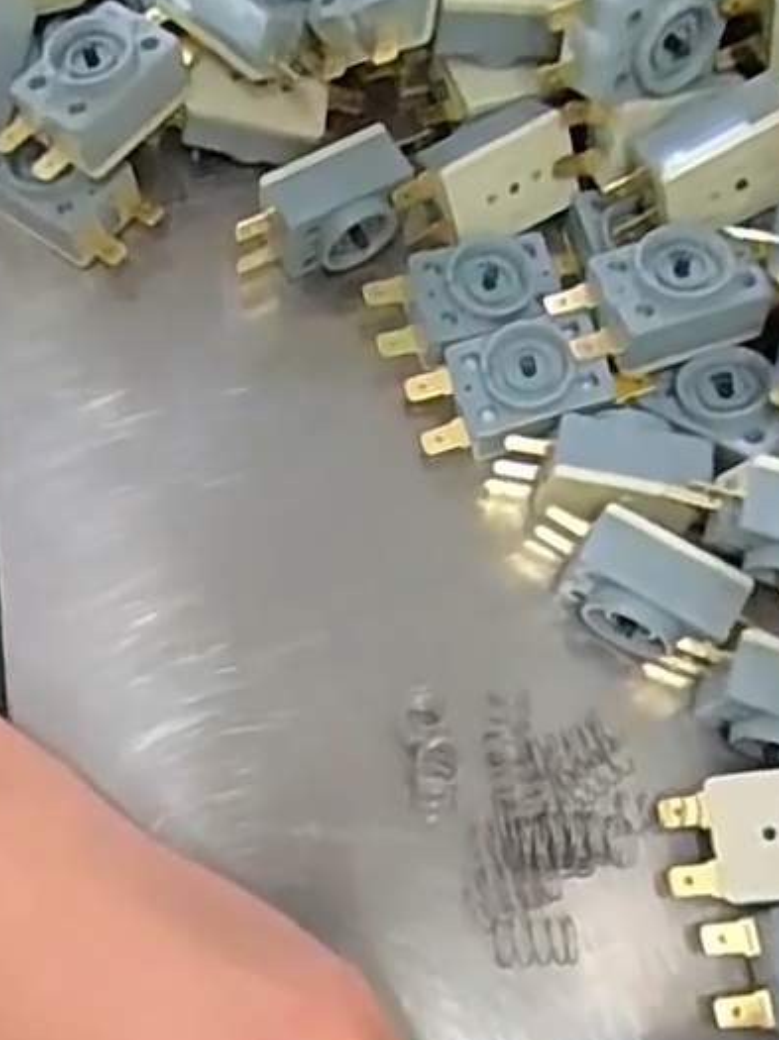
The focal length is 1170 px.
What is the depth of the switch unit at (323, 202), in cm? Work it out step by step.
Opposite edges: (241, 255), (412, 173)
Actual size ~ 4.9 cm
Size in the image = sqrt((412 - 241)**2 + (255 - 173)**2) = 190 px
Depth = focal length * actual size / size in the image = 1170 * 4.9 / 190 = 30.2 cm
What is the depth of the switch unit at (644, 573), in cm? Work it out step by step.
Opposite edges: (573, 552), (728, 637)
Actual size ~ 4.1 cm
Size in the image = sqrt((728 - 573)**2 + (637 - 552)**2) = 177 px
Depth = focal length * actual size / size in the image = 1170 * 4.1 / 177 = 27.1 cm
